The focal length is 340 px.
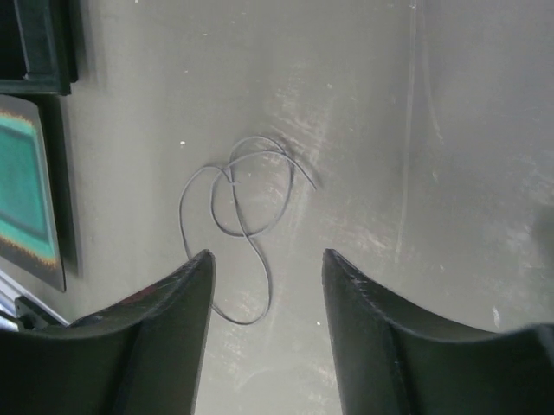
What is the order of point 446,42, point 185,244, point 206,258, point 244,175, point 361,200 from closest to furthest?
1. point 206,258
2. point 446,42
3. point 361,200
4. point 244,175
5. point 185,244

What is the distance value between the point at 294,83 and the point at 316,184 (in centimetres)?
6.4

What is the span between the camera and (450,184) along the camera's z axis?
0.18m

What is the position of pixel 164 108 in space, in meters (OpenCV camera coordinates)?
(-0.087, -0.079, 0.261)

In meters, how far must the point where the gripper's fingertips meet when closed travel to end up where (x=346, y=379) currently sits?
0.06

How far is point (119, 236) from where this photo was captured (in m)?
0.33

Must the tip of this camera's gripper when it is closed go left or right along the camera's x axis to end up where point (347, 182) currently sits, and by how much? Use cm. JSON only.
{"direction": "right", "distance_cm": 4.7}

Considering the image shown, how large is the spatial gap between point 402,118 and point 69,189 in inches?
13.11

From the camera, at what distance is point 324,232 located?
0.22 metres

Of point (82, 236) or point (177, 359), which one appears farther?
point (82, 236)

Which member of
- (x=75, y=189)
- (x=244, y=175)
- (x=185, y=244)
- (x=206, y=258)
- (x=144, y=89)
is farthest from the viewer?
(x=75, y=189)

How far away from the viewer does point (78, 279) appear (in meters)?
0.40

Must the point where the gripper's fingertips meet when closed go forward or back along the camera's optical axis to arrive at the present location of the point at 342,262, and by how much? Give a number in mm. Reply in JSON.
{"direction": "back", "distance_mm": 25}

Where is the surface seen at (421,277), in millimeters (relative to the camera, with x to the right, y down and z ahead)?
(86, 40, 202)

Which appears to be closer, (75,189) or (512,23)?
(512,23)

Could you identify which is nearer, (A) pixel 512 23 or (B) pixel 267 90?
(A) pixel 512 23

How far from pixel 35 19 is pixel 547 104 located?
33.1cm

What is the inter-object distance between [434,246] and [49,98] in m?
0.36

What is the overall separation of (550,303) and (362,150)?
12.6 cm

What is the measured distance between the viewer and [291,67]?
0.670 feet

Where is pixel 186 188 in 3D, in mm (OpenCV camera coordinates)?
(-73, -17, 273)

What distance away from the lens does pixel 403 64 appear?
0.575 ft

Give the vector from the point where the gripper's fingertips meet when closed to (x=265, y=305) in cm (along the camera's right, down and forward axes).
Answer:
(-0.5, 5.5, 11.7)

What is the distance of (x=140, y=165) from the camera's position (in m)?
0.29

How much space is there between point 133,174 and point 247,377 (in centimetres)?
20.6

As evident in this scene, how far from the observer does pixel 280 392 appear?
28.5 cm

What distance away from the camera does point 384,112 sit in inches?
7.33
